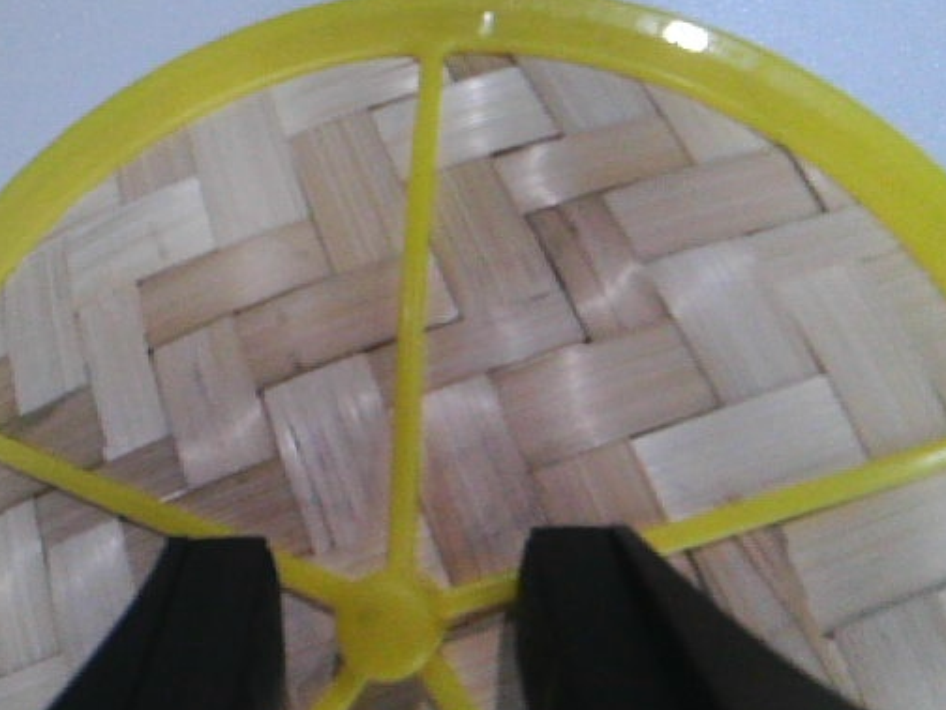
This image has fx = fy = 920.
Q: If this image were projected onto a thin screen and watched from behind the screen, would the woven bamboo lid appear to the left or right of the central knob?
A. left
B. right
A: A. left
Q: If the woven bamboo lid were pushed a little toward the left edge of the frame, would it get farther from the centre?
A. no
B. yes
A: A. no
